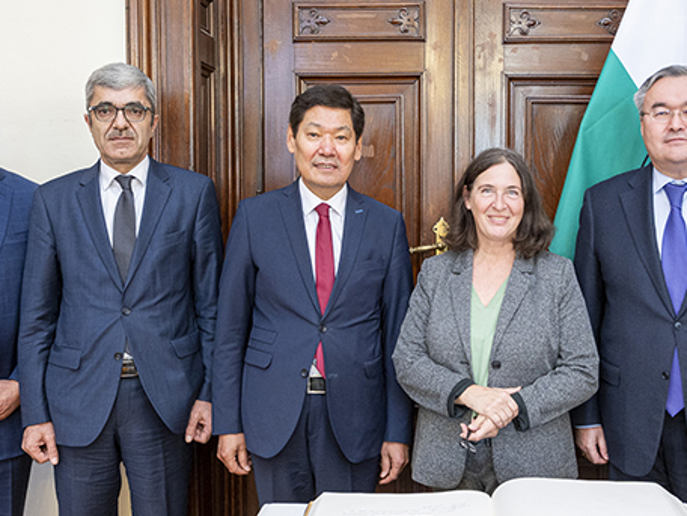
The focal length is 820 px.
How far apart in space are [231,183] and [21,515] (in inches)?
48.3

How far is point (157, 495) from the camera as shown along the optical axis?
2.35 meters

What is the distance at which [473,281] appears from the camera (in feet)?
6.79

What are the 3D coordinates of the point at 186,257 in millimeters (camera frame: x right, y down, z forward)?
(-437, -1, 2353)

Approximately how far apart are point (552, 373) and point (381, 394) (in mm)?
525

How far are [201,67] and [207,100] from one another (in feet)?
0.42

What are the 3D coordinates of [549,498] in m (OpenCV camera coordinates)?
(0.36, 0.42, 1.39)

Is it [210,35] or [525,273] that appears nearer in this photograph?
[525,273]

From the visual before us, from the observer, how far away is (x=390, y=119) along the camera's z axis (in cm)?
287

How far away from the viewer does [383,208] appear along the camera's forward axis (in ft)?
7.61

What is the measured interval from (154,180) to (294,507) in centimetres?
113

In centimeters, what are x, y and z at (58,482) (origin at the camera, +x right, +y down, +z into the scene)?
(-79, 63, 237)

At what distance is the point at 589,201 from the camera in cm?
222

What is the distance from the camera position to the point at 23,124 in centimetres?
277

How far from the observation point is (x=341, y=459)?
7.39 feet

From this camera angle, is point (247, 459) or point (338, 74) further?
point (338, 74)

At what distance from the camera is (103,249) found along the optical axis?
2289 mm

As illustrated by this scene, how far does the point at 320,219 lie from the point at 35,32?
1204mm

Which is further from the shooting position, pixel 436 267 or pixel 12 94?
pixel 12 94

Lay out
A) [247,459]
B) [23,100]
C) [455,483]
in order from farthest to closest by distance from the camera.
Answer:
[23,100] → [247,459] → [455,483]

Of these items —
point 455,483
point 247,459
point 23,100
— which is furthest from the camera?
point 23,100

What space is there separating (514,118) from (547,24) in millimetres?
334

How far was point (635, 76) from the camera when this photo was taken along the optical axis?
2482 mm
